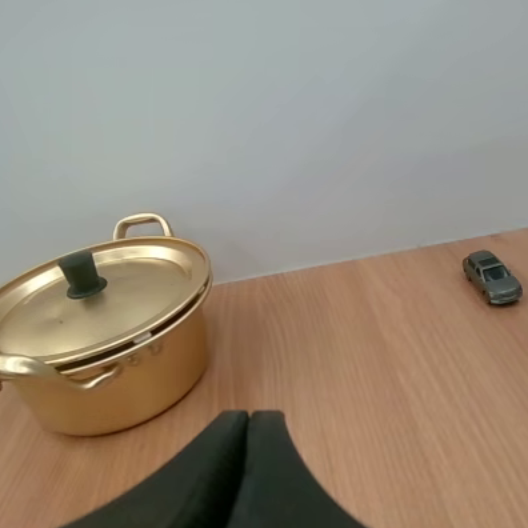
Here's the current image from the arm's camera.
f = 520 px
Operator: What's the car's width (centimeters)? Round it.
Robot: 3 centimeters
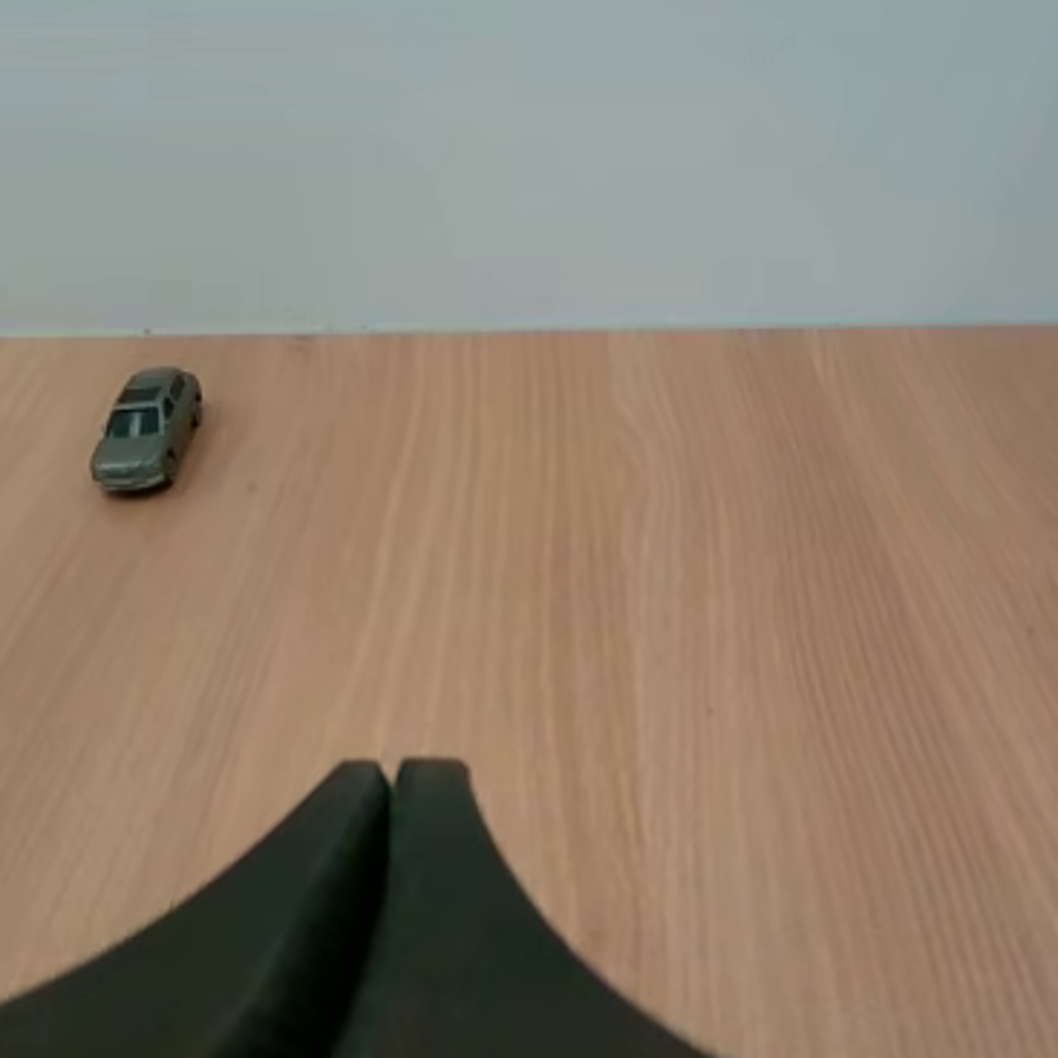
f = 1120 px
Operator: What's the small grey toy car's width (centimeters)? Round it.
Robot: 3 centimeters
